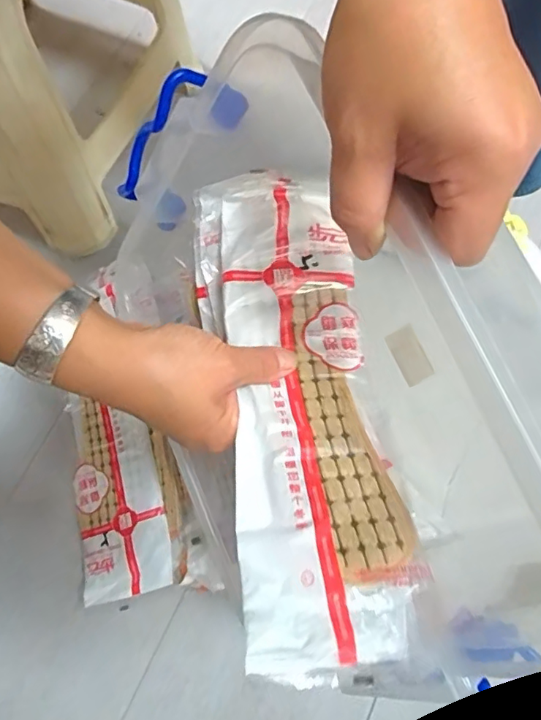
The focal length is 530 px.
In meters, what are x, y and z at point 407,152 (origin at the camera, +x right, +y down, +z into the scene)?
(0.046, -0.070, 0.179)

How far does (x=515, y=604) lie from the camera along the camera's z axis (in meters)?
0.232

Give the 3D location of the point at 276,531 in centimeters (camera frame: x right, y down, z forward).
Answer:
(0.3, 8.8, 26.9)

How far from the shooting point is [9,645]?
50.4cm

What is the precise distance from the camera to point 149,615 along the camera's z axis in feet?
1.655

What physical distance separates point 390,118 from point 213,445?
0.193 meters

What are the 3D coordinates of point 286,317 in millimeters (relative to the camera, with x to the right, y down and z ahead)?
(11, -28, 348)

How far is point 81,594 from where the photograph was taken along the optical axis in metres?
0.515

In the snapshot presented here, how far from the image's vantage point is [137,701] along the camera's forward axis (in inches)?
19.35

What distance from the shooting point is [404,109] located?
0.170 metres

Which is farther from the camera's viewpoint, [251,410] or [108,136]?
[108,136]

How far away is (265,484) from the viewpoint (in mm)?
289

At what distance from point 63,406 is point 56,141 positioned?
0.267m

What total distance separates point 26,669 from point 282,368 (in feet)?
1.339

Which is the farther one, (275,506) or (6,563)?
(6,563)

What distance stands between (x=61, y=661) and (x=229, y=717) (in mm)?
166

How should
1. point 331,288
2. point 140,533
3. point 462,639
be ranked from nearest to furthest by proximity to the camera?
point 462,639
point 331,288
point 140,533

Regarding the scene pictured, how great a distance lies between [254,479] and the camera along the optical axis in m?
0.290

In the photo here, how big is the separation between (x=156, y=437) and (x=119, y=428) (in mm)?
41

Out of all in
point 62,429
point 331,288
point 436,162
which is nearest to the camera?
point 436,162

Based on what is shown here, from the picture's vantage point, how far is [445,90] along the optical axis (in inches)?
6.42

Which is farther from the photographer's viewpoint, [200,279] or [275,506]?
[200,279]

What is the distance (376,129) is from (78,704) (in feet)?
1.796
